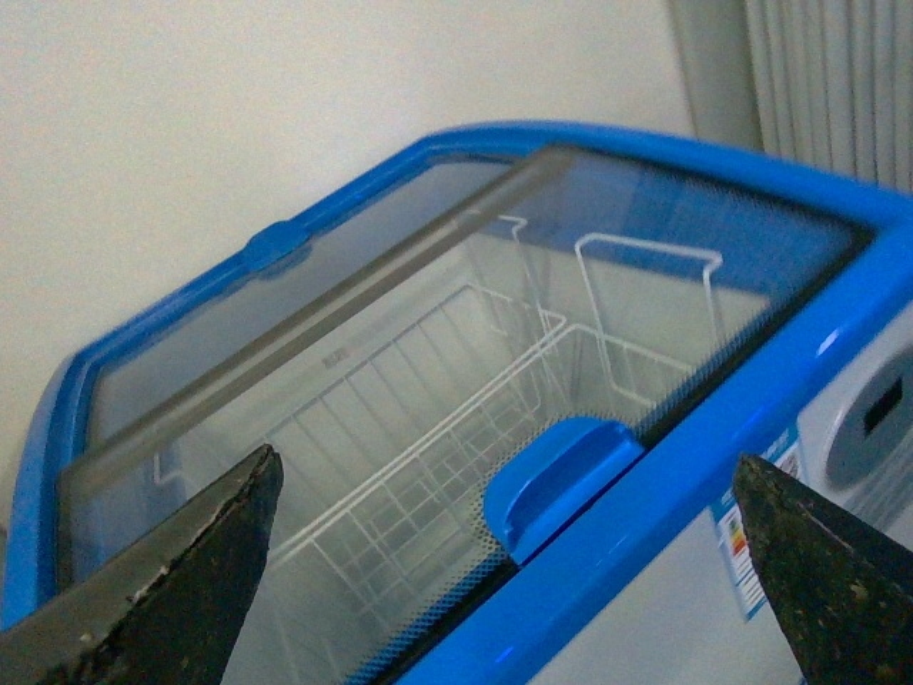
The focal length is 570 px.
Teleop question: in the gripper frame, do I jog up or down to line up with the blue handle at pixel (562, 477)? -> Down
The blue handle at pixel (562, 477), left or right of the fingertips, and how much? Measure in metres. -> 0.039 metres to the right
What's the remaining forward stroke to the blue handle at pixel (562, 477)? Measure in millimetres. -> Around 113 millimetres
